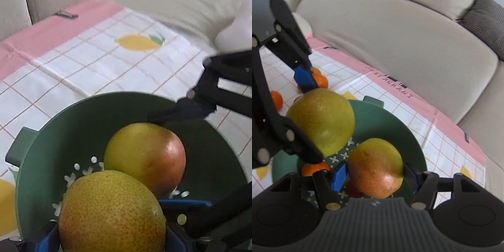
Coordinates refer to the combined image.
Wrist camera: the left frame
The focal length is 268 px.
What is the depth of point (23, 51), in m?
0.381
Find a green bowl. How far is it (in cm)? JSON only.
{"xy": [41, 175], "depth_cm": 22.8}
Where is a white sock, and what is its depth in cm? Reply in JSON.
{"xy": [245, 21], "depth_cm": 45.4}
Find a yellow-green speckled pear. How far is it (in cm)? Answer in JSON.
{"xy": [112, 229], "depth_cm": 11.9}
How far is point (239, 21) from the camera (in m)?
0.460
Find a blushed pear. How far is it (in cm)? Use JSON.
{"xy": [144, 157], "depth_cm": 20.1}
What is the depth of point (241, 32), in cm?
44.3
